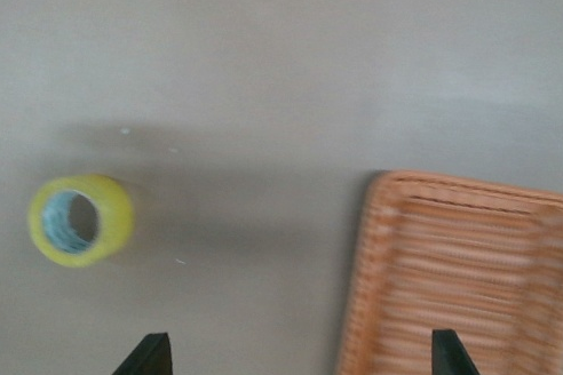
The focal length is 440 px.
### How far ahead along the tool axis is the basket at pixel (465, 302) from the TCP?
The basket at pixel (465, 302): 37.1 centimetres.

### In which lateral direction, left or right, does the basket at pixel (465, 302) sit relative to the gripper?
I'd say right.

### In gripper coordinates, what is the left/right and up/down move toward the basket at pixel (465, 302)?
You'd move 18.1 centimetres to the right and 13.9 centimetres down.

